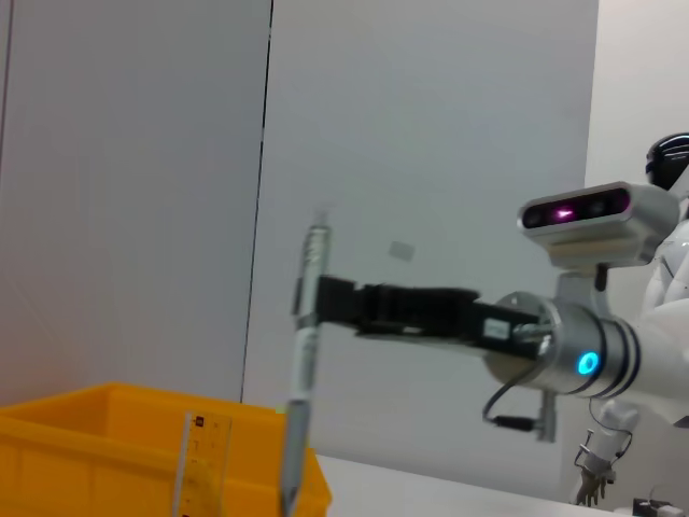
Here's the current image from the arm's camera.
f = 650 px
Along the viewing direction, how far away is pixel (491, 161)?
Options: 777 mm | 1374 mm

777 mm

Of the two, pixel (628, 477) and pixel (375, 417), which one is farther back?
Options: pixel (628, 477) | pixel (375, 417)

pixel (628, 477)

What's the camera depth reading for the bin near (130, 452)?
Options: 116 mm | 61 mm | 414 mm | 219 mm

414 mm

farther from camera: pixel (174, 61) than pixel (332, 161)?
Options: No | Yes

No

